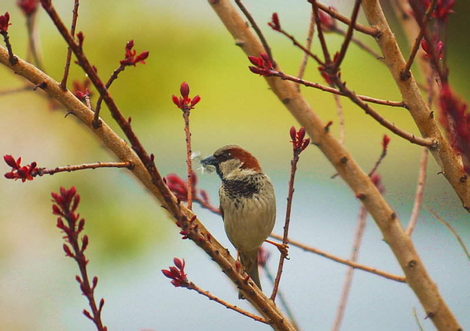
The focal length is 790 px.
> Can you estimate how wide the house sparrow at pixel x=244, y=203 actually is? Tell me briefly.
Maybe 0.05 m.
> Okay, and how long is the branch at pixel x=295, y=159? Tell me briefly.
Around 0.12 m long.
> Which is the more distant of the house sparrow at pixel x=244, y=203 and the branch at pixel x=295, y=159? Answer in a sentence.
I think the house sparrow.
> Where along the depth axis is the tan branch at pixel x=342, y=260, counting from the camera? Answer in a sentence.
It's about 0.64 m away.
